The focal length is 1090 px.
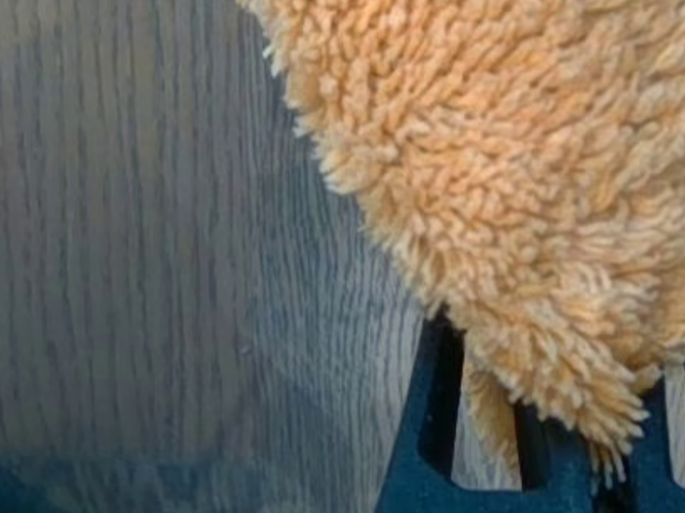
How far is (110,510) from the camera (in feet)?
1.771

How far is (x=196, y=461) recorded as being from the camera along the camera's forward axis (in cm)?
52.1

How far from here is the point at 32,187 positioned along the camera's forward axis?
46.1 cm

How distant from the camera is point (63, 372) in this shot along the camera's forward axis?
1.655ft

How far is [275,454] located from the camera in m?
0.514

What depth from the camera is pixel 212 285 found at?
474 mm

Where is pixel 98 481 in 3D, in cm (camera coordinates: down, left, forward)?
(10.5, 11.3, 53.2)

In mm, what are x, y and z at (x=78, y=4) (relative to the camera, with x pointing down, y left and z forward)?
(-97, 100, 422)

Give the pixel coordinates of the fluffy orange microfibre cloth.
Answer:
(514,0)

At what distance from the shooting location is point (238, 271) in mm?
470

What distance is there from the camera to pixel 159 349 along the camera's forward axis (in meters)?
0.493
